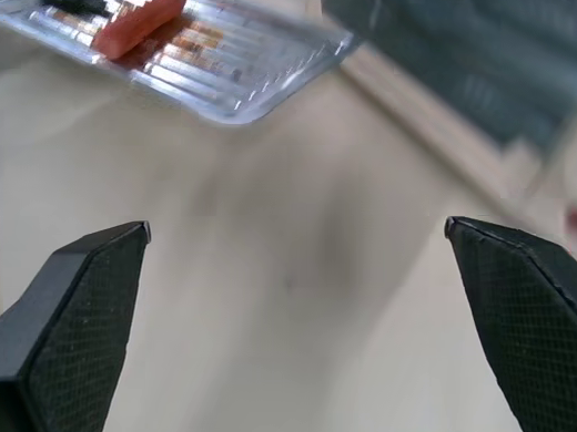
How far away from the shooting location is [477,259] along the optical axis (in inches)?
3.57

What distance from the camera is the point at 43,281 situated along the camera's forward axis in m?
0.07

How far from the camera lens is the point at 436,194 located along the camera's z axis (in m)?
0.32

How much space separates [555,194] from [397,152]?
0.397ft

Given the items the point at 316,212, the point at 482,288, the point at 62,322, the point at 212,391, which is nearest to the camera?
the point at 62,322

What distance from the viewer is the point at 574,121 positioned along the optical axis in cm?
23.0

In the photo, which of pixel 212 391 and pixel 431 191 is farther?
pixel 431 191

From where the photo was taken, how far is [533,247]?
0.08 metres

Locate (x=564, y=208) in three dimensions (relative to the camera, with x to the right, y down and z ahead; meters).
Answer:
(0.156, -0.004, 0.248)

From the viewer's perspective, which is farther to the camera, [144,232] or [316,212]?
[316,212]

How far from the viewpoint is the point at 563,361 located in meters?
0.07

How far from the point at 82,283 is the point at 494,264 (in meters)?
0.07

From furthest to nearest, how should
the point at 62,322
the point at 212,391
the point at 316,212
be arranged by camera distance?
the point at 316,212, the point at 212,391, the point at 62,322

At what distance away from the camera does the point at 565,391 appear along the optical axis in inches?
2.57

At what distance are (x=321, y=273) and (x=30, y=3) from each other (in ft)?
0.99

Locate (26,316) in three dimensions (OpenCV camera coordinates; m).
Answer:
(-0.037, 0.014, 0.062)

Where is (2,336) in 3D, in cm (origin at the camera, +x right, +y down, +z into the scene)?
(-3.9, 1.7, 5.9)

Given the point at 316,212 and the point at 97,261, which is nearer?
the point at 97,261

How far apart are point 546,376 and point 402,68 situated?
0.950ft

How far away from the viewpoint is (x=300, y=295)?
0.24m

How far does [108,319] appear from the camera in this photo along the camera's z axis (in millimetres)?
78

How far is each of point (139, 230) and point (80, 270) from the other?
0.090 ft
